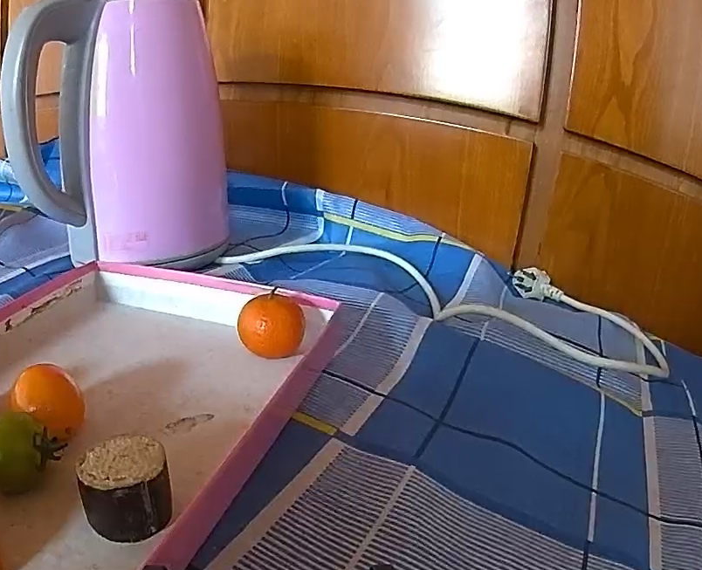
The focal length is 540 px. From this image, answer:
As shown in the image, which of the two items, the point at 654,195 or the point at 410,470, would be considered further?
the point at 654,195

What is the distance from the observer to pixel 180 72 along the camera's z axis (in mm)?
382

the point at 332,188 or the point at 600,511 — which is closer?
the point at 600,511

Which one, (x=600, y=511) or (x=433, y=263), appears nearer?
(x=600, y=511)

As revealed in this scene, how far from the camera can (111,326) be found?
325 millimetres

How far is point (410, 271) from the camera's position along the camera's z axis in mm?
489

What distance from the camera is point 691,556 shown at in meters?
0.211

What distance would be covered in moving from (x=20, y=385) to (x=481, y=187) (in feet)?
1.442

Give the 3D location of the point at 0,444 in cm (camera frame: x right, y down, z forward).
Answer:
(-13.6, 5.6, 17.0)

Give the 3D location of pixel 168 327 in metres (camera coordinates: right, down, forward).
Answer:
(-0.116, 0.025, 0.330)

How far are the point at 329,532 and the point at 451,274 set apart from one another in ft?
1.071

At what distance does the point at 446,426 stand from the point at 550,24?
395 millimetres

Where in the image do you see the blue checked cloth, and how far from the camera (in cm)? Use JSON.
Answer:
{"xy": [585, 488], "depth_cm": 25.2}

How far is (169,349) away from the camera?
0.304m

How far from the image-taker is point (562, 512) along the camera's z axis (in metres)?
0.231

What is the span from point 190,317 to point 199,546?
0.655 ft

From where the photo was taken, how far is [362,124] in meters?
0.541

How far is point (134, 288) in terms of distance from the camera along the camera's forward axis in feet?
1.165
